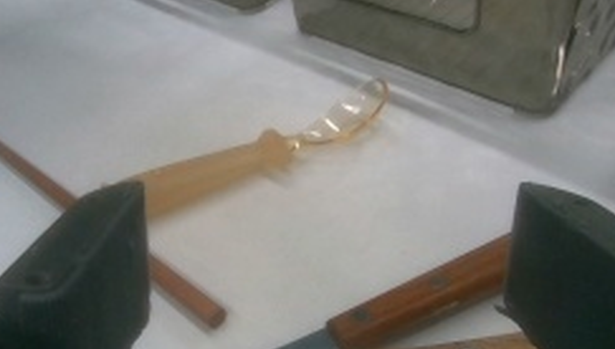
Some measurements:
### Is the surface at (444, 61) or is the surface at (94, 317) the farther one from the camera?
The surface at (444, 61) is the farther one.

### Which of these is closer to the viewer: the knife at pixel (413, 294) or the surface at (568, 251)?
Looks like the surface at (568, 251).

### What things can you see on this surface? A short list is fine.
translucent pale-handled utensil, brown stick, wooden-handled utensil, grey translucent containers

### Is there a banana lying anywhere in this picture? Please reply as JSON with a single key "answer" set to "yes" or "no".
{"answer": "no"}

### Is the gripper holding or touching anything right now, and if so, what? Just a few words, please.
Nothing appears to be held

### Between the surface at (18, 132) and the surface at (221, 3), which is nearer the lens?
I'd say the surface at (18, 132).

